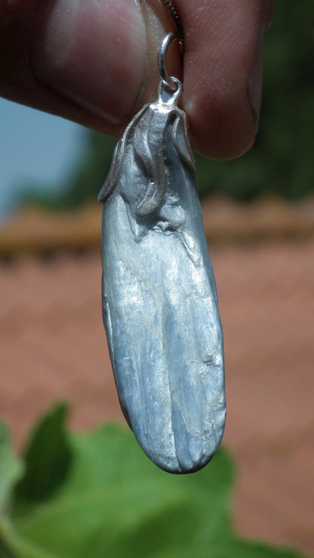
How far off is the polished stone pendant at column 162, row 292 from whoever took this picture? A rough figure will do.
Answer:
I'd estimate 0.16 m.
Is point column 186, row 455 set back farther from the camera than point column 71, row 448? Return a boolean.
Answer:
False
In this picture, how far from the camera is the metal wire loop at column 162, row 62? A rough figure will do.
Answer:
0.17 m or so.
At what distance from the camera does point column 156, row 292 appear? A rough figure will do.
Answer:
The depth is 0.16 m.
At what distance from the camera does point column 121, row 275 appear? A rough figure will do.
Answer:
Point column 121, row 275 sits about 0.16 m away.
